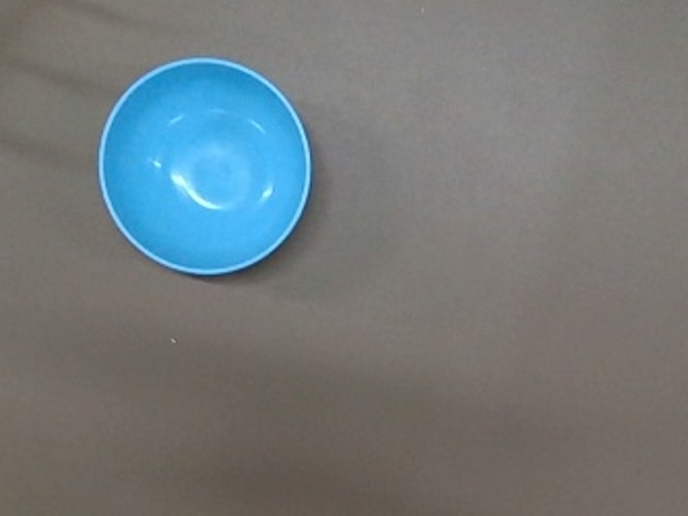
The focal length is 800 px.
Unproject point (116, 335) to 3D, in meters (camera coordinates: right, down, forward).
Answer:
(-0.162, 0.056, 0.573)

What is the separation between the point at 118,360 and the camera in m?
0.574

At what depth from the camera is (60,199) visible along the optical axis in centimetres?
57.0

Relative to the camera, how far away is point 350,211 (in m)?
0.562

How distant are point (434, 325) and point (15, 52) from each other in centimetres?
34.5

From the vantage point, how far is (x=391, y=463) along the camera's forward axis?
1.866 ft

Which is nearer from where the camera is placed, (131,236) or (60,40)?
(131,236)

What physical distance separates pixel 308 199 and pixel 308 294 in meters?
0.066

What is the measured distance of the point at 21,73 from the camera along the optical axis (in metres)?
0.567

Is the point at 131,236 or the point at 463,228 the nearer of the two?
the point at 131,236

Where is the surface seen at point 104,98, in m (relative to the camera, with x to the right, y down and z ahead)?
(-0.164, -0.109, 0.565)

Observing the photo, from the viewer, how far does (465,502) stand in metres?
0.568

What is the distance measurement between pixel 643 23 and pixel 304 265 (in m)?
0.282

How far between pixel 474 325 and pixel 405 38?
0.663 ft

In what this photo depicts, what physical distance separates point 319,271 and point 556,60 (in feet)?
0.710

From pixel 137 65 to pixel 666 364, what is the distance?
0.424m

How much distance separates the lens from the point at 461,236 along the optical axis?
0.559 metres

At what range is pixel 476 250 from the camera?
55.9cm

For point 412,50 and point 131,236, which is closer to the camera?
point 131,236

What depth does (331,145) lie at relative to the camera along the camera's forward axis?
56.0 centimetres

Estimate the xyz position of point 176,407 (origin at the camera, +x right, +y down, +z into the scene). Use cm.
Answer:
(-12.0, 10.9, 57.4)
